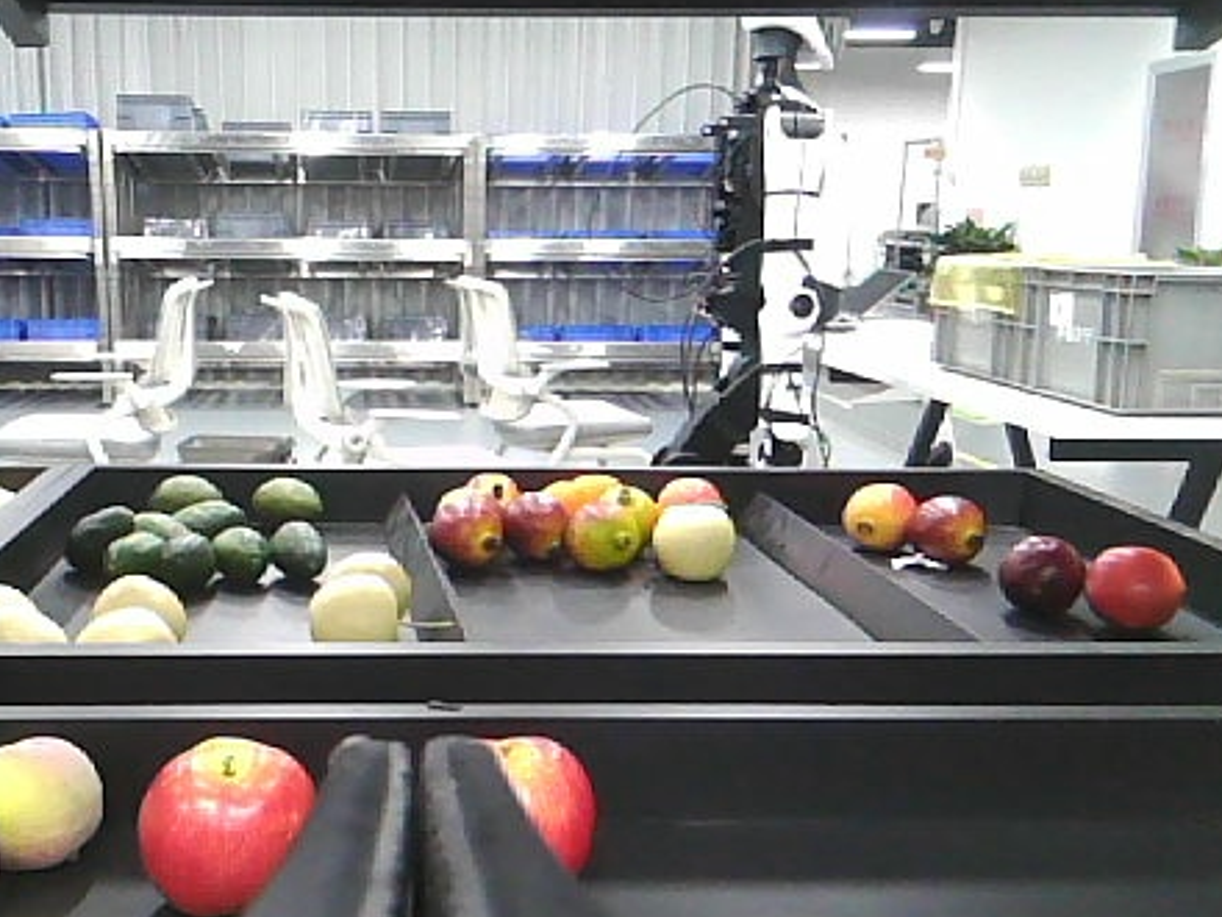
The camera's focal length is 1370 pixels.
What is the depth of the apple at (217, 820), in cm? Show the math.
Real size ≈ 9.5 cm
Edges: (167, 897), (268, 745)
Apparent size = √((268 - 167)² + (897 - 745)²) = 182 px
Distance from the camera = focal length × real size / apparent size = 1370 × 9.5 / 182 = 71.5 cm
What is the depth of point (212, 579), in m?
1.390
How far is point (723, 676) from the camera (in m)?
0.962
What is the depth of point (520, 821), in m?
0.100
